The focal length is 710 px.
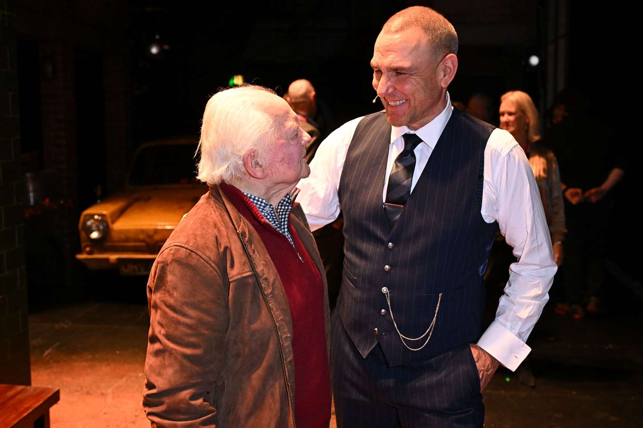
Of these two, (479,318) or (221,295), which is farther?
(479,318)

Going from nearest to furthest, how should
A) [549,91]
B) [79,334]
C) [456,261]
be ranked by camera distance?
[456,261] → [79,334] → [549,91]

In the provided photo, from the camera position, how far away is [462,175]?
229 centimetres

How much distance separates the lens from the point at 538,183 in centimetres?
470

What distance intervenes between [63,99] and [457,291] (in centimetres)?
731

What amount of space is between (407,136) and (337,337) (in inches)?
28.6

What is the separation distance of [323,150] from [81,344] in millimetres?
4001

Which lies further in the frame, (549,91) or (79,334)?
(549,91)

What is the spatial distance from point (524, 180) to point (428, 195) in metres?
0.31

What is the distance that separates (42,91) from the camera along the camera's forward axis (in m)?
8.47

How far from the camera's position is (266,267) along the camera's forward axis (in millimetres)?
1879

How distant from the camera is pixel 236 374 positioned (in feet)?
6.12

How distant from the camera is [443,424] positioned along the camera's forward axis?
224 cm

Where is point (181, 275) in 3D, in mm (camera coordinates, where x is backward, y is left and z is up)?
(-1758, 347, -152)

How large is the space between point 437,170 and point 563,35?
27.7 ft

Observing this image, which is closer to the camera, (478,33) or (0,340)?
(0,340)

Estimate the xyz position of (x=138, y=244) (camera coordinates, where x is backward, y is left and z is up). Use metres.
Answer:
(-6.69, 1.72, -0.29)

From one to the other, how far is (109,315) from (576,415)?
4.24 m

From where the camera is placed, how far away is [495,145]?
90.6 inches

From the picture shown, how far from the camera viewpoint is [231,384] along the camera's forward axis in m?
1.87

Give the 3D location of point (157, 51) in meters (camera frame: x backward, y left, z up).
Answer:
(-11.95, 2.76, 2.74)

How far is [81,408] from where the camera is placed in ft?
15.0

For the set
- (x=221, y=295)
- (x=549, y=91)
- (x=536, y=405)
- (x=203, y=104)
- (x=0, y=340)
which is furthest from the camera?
(x=203, y=104)
